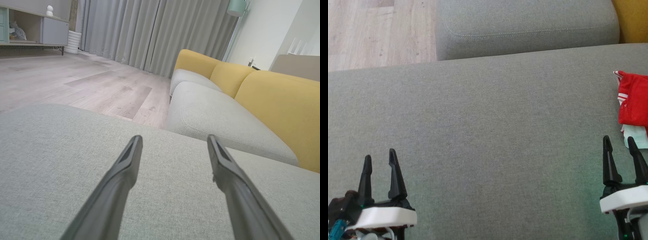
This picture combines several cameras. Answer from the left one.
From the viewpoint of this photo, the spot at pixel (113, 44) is 345 centimetres away.
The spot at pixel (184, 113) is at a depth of 71 centimetres.
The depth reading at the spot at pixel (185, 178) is 26 centimetres.
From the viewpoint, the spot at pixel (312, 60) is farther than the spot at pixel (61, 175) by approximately 93 centimetres.
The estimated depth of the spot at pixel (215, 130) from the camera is 61 centimetres.
